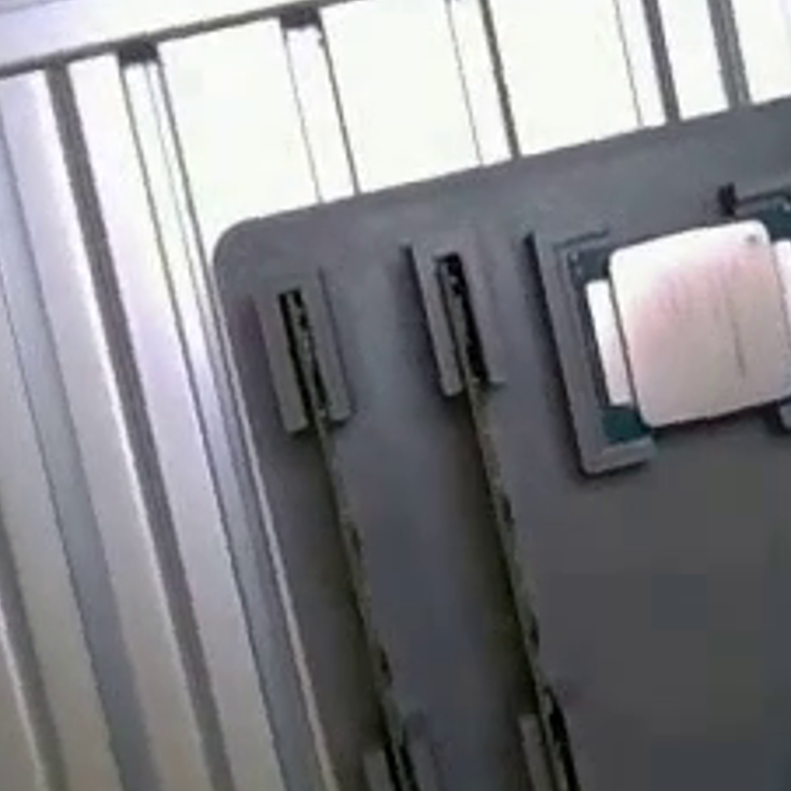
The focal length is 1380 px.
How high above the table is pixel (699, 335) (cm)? 2.3
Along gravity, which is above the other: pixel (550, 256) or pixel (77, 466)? pixel (550, 256)
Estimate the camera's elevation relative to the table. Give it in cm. 33.6
